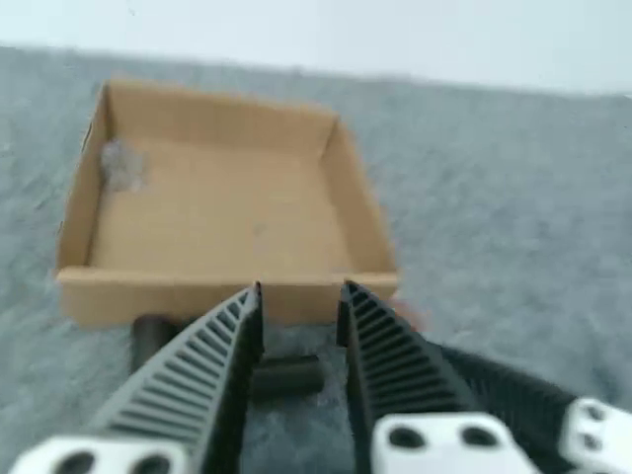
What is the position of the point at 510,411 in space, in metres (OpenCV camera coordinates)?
(0.062, 0.054, 0.141)

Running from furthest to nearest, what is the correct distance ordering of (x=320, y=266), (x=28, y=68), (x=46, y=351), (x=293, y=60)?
(x=293, y=60), (x=28, y=68), (x=320, y=266), (x=46, y=351)

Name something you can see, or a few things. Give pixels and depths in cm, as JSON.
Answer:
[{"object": "loose sleeve", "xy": [287, 377], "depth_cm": 19.9}, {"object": "carpet", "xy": [513, 198], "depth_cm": 33.9}]

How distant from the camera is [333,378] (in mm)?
215

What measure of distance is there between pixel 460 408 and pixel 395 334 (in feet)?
0.087

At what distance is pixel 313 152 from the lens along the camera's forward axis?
322 millimetres

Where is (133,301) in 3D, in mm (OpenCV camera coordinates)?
(-76, 26, 188)

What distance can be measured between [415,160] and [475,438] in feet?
0.955

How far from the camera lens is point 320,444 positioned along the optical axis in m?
0.193

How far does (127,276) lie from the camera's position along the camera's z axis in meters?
0.178

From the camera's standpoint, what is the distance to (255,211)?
27.2 centimetres

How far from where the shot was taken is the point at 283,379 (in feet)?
0.651

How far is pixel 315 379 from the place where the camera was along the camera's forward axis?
0.202 metres

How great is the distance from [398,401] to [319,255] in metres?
0.180

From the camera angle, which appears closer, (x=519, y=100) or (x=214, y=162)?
(x=214, y=162)

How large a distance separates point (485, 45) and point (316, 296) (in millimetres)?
381

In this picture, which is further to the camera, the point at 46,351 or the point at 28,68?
the point at 28,68

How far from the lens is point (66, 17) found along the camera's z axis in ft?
1.095
